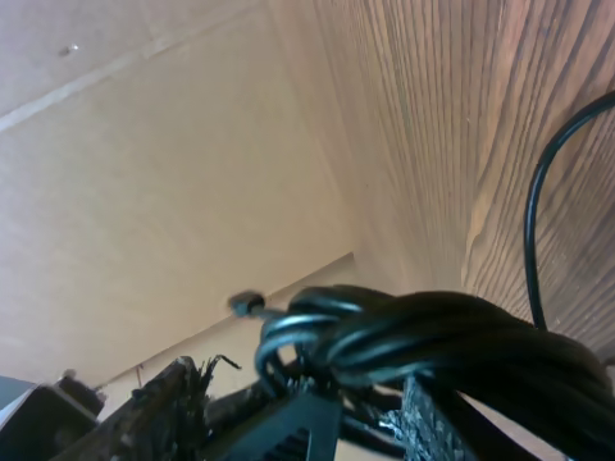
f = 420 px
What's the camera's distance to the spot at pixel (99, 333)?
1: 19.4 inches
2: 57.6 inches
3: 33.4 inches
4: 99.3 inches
3

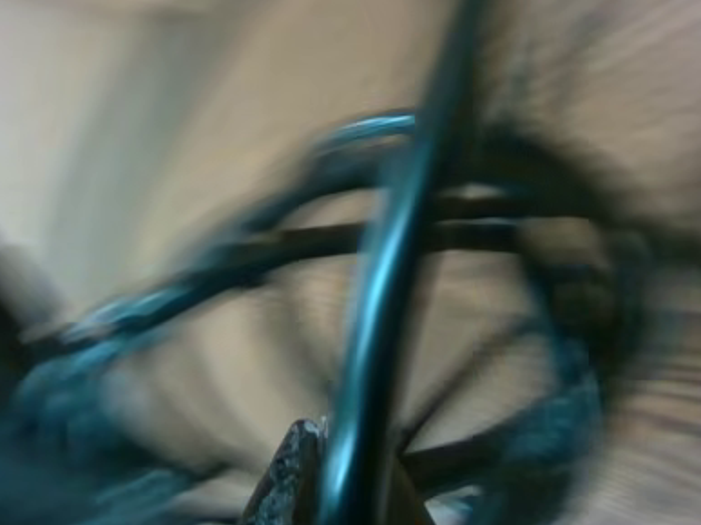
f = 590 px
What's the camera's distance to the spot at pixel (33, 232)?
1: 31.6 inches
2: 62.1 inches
1

